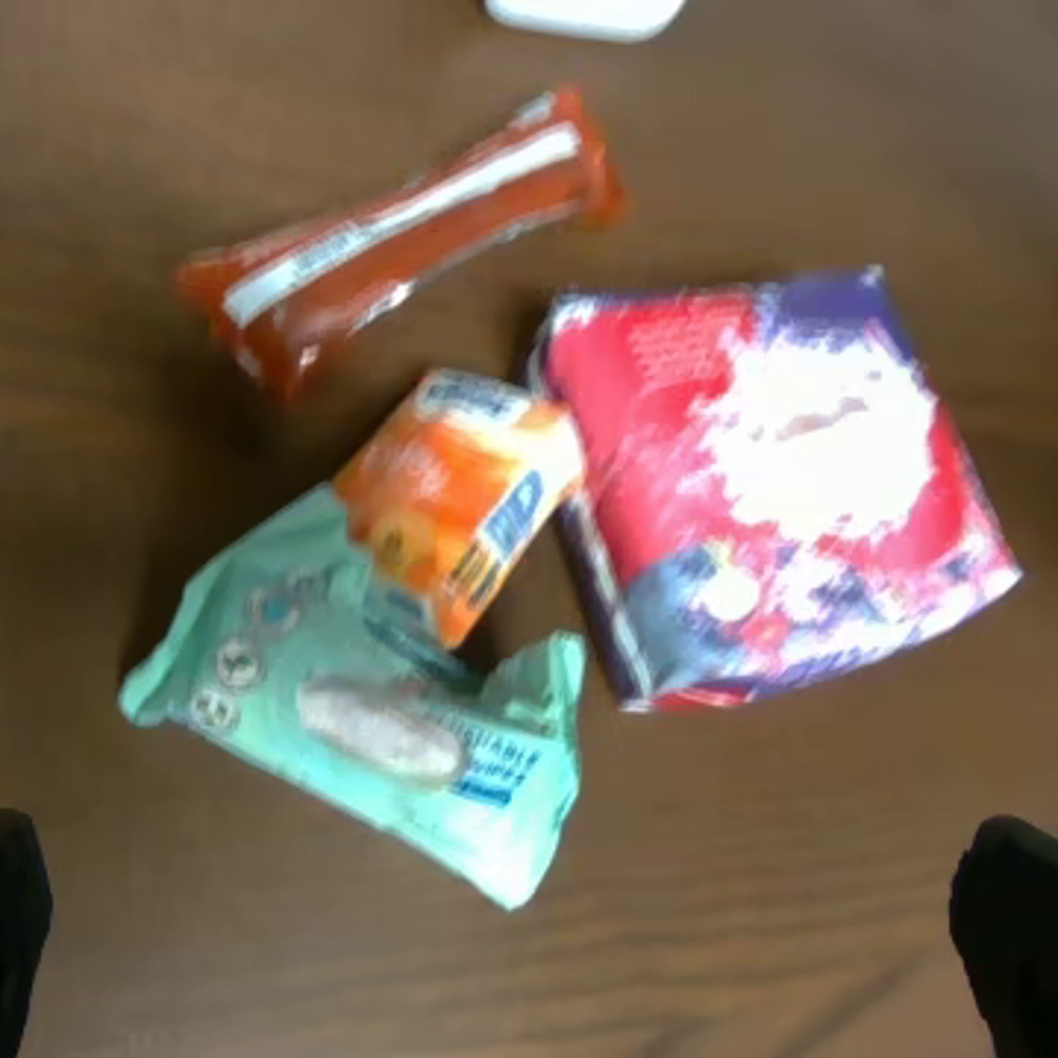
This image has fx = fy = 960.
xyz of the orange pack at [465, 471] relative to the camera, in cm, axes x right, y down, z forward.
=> (-0.8, -1.6, 25.9)
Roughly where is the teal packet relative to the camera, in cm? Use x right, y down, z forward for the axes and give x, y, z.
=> (-1.5, 5.2, 23.0)
